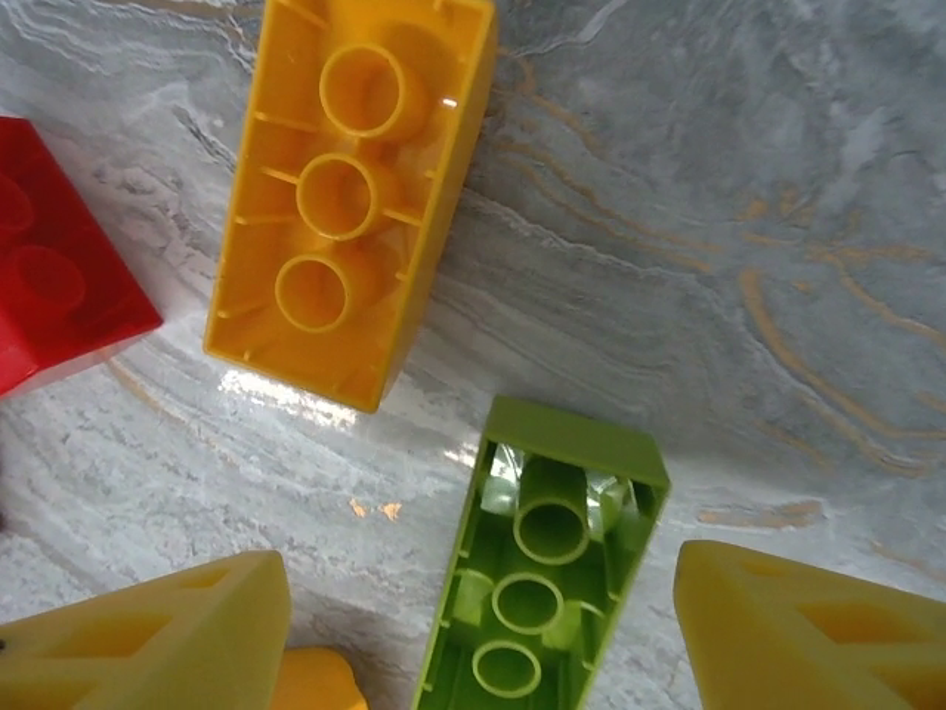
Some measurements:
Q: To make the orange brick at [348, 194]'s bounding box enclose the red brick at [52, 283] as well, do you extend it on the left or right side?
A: Left.
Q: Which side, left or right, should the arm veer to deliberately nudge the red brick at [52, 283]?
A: Left.
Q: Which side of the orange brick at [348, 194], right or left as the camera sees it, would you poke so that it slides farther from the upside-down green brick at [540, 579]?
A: Right.
